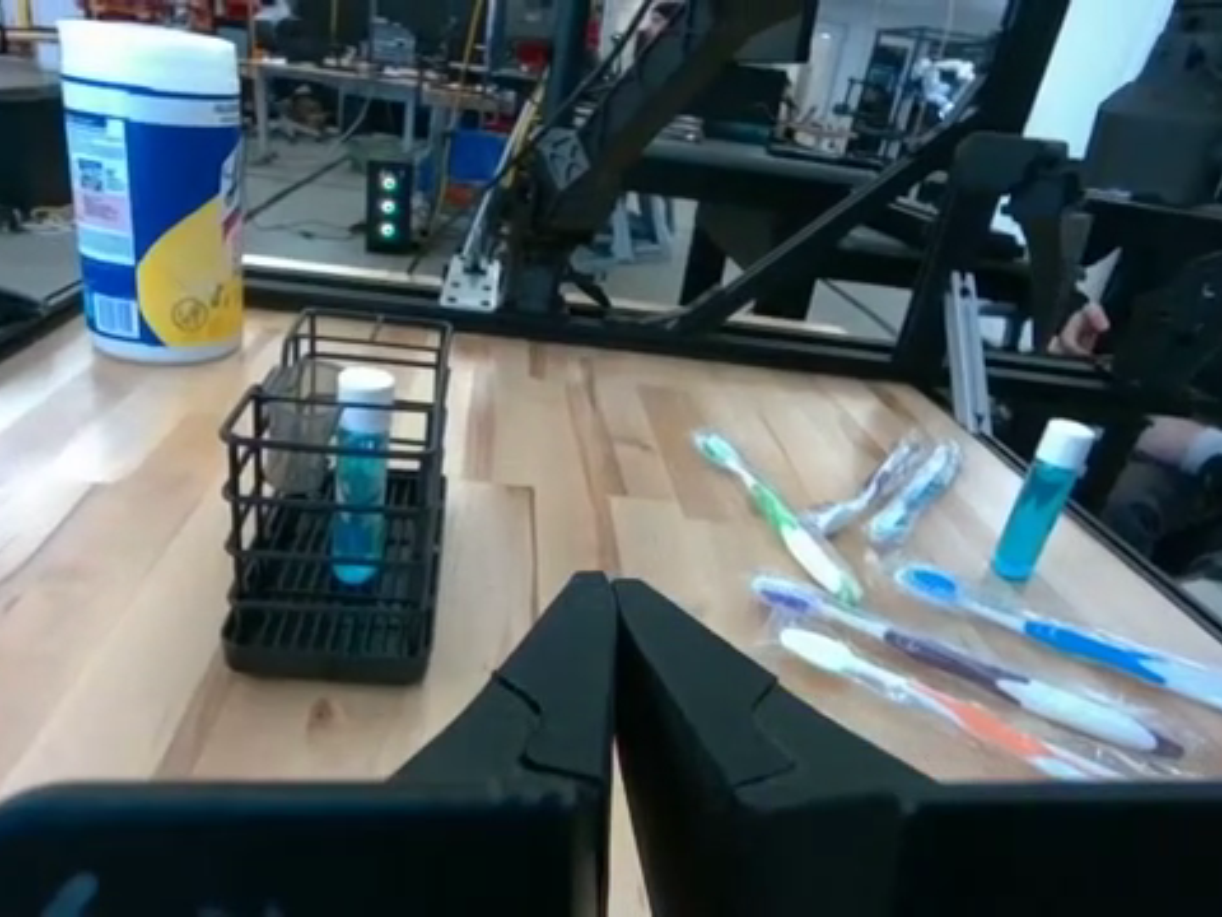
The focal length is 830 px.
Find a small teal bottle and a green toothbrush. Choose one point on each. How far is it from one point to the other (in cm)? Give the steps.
Small teal bottle: pixel (1067, 447), depth ≈ 44.1 cm
Green toothbrush: pixel (808, 543), depth ≈ 46.5 cm
Offset in the image plane ≈ 14.4 cm
Depth offset = 46.5 − 44.1 = 2.4 cm
Total distance = √(offset in the image plane² + depth offset²) = √(14.4² + 2.4²) = 14.6 cm
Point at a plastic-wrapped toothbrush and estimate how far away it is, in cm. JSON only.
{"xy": [925, 487], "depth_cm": 55.2}
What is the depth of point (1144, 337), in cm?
73.5
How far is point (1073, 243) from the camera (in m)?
0.642
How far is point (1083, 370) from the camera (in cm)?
76.9
